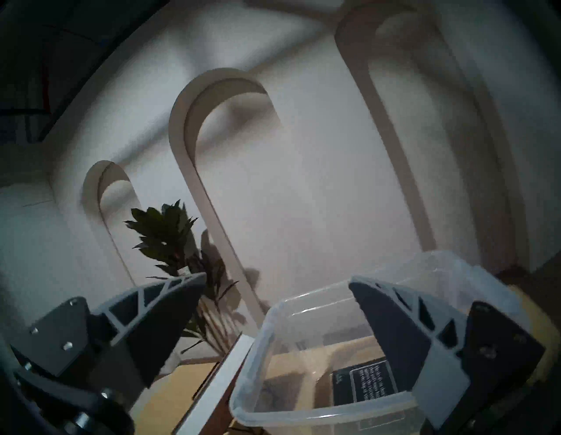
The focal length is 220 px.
Using depth, how far is the point at column 151, row 235 from the point at column 395, row 166 in m?
=> 1.64m
Okay, the point at column 187, row 117 versus the point at column 408, row 122: which one's closer to the camera?
=> The point at column 408, row 122
By how much does the camera's distance to the point at column 203, row 250 exceed its distance to the point at column 151, row 235 in m?
=> 0.30m
Would you say the point at column 270, row 204 lies more than 1m from where the camera is? Answer yes or no.
=> Yes
I'm wondering how far the point at column 399, row 31 is from the point at column 203, row 250. Use m.
=> 2.09m
Please tell me the depth of the point at column 399, row 31 as seen from the camera. Use m.
=> 1.17m
How far into the scene is the point at column 395, row 166, counting from the camera in m?
=> 1.36m
